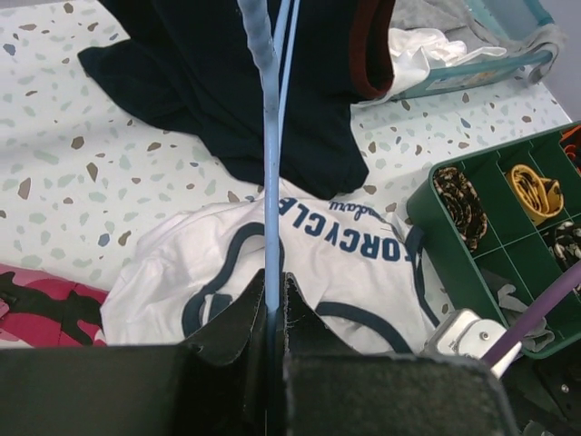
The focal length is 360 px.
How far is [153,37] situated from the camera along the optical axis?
417 millimetres

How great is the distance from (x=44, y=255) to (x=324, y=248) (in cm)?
31.1

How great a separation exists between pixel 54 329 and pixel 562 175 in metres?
0.65

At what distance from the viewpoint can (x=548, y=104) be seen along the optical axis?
620 mm

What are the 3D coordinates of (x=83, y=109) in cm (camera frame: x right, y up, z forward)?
(-27.8, 14.5, 45.7)

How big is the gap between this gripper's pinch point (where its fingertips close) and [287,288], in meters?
0.03

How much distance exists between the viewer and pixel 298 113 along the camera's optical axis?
0.42 m

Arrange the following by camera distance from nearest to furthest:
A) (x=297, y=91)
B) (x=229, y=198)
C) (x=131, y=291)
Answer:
(x=131, y=291)
(x=297, y=91)
(x=229, y=198)

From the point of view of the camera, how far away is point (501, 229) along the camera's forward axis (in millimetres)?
478

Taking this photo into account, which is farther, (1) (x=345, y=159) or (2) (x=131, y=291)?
(1) (x=345, y=159)

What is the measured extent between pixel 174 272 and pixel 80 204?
0.557 ft

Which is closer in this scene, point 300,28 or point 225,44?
point 300,28

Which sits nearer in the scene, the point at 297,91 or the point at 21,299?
the point at 21,299

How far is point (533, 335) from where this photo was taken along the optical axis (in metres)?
0.38

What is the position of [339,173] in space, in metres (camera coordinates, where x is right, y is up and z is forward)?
(0.053, 0.058, 0.429)

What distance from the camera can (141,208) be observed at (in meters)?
0.42

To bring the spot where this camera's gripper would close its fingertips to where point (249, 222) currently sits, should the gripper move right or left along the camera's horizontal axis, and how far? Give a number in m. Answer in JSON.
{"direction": "left", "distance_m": 0.041}

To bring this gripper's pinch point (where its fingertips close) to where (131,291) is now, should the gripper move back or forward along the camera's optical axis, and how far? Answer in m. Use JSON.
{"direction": "forward", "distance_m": 0.172}

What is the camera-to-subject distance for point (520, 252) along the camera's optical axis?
1.494 feet

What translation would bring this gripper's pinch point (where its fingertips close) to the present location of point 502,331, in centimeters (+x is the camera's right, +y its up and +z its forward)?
(14.7, -5.0, 8.8)

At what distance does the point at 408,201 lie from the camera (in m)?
0.48

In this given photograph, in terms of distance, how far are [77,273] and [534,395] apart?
1.826 ft

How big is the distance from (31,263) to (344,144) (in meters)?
0.38

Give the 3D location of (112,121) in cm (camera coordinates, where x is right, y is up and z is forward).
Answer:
(-24.1, 13.0, 45.8)

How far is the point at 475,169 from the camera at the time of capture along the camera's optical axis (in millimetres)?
487

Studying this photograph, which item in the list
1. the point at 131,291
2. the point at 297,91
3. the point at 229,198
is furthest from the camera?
the point at 229,198

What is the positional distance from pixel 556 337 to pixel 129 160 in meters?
0.54
